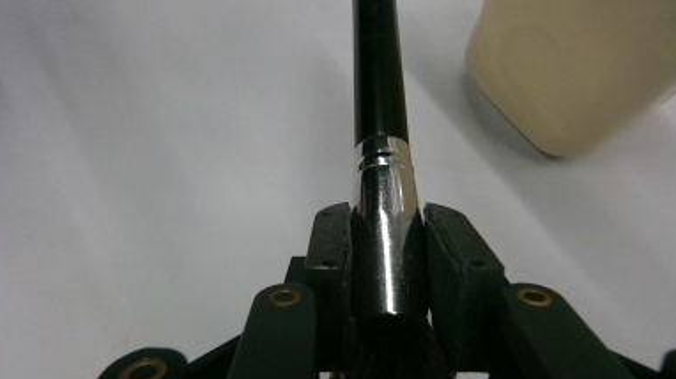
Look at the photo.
Q1. Filling the blank in 'the cup is to the ___ of the shiny metal ferrule', which word makes it true, right or left?
A1. right

Q2. Using screen coordinates where y increases downward, is the dy needed to move a cursor from the cup to the shiny metal ferrule negative or positive?
A2. positive

Q3. If you tore the picture into two strips with a vertical tear separating the shiny metal ferrule from the cup, which strip would the cup be on, the right or left strip?
A3. right

Q4. Suppose one were moved onto the camera's line of sight to the other, both keeping their distances. Which of the cup or the shiny metal ferrule would be blocked?
A4. the cup

Q5. If you swept your eyes up from the bottom edge of the picture, which of the shiny metal ferrule or the cup would you come to first?
A5. the shiny metal ferrule

